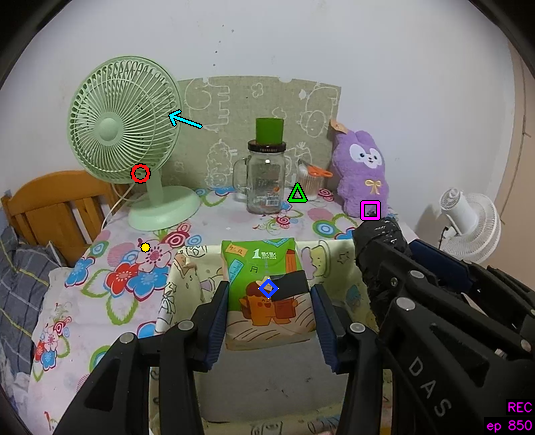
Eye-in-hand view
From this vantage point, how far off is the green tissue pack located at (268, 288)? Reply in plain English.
The z-distance from the camera to the green tissue pack located at (268, 288) is 116 millimeters.
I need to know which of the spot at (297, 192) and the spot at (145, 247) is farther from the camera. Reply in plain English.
Between the spot at (297, 192) and the spot at (145, 247), the greater distance from the camera belongs to the spot at (297, 192).
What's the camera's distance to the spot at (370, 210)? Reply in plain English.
From the lens, the spot at (370, 210) is about 422 millimeters away.
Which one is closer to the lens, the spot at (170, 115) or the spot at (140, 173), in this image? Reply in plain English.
Between the spot at (140, 173) and the spot at (170, 115), the nearer to the camera turns out to be the spot at (170, 115).
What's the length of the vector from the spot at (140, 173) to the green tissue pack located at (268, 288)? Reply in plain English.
Measured in 3D, the distance from the spot at (140, 173) to the green tissue pack located at (268, 288) is 295 millimeters.
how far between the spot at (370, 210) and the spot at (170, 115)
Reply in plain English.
distance from the spot at (370, 210) to the spot at (170, 115) is roughly 430 millimeters
